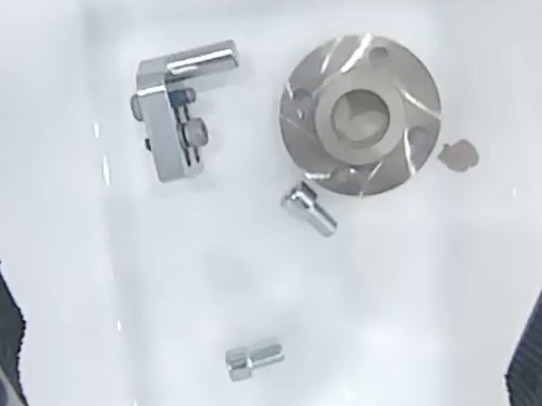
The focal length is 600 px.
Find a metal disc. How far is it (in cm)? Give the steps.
Location: (359, 105)
Opposite edges: (287, 148), (433, 81)
Span in the image = √((433 - 287)² + (148 - 81)²) = 161 px
Physical span ≈ 5.7 cm
Distance = focal length × physical span / span in the image = 600 × 5.7 / 161 = 21.2 cm
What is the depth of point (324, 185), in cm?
21.7
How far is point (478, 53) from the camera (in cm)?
20.8
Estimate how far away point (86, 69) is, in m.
0.225
